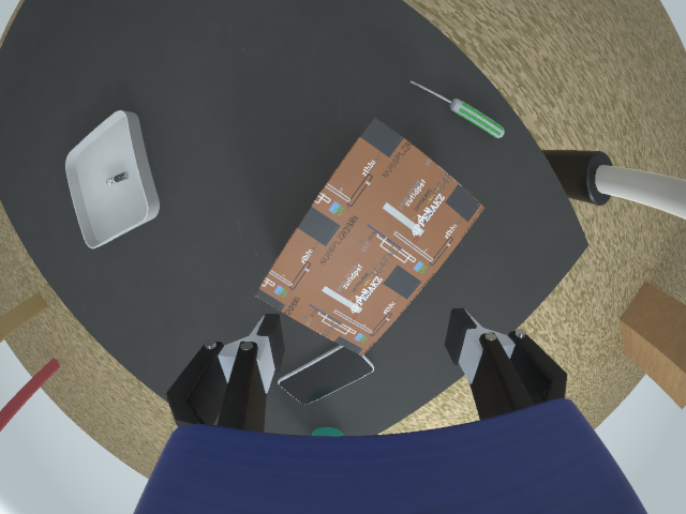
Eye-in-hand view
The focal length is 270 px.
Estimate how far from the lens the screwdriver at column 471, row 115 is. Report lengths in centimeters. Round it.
26 cm.
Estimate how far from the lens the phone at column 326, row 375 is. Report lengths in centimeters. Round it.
39 cm.
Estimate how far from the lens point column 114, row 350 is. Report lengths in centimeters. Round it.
39 cm.
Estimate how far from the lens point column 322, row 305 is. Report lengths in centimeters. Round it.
24 cm.
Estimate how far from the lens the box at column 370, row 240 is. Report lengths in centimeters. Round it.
22 cm.
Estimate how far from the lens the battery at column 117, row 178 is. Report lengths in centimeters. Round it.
28 cm.
